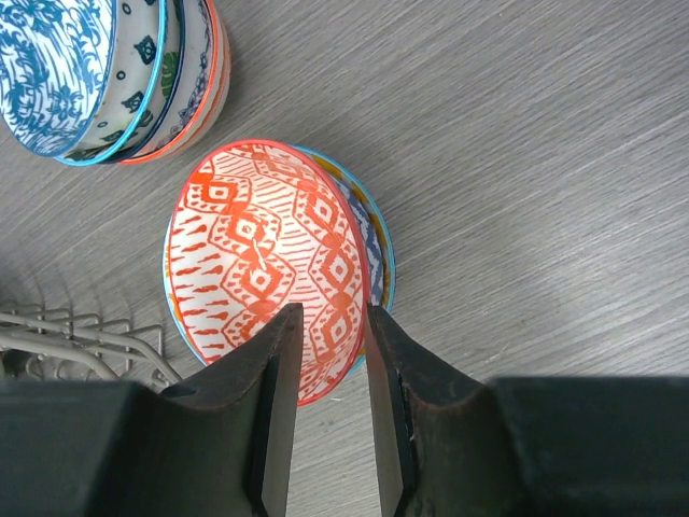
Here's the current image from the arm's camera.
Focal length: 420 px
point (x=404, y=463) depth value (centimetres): 6.3
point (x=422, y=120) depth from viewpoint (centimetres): 24.2
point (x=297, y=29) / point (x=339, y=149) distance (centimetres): 8.0
